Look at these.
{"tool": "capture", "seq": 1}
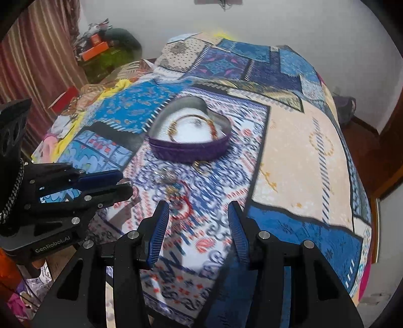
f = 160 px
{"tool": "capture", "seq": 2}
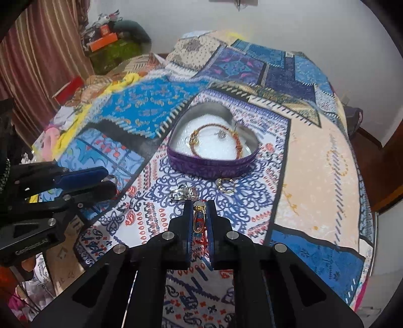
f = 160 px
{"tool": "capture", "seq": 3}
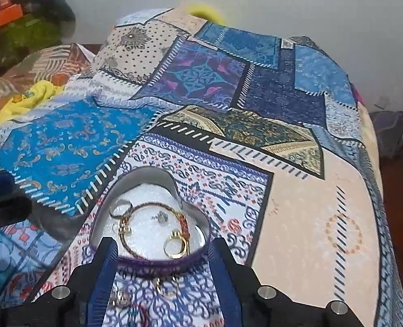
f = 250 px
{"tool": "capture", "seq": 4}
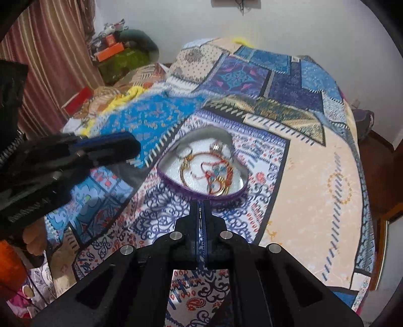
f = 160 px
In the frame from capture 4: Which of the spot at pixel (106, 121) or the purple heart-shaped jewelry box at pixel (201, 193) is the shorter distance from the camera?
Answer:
The purple heart-shaped jewelry box at pixel (201, 193).
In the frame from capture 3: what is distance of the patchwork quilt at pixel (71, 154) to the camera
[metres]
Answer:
0.296 m.
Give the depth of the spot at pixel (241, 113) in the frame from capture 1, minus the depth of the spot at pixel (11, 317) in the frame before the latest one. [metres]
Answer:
0.189 m.
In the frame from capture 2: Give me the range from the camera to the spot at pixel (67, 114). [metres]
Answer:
0.585 m.
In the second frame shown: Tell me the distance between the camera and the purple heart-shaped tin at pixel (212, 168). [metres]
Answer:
0.157 m.
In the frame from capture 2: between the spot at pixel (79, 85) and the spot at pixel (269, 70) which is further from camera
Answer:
The spot at pixel (79, 85).
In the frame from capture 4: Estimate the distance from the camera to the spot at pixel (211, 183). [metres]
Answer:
0.168 m.
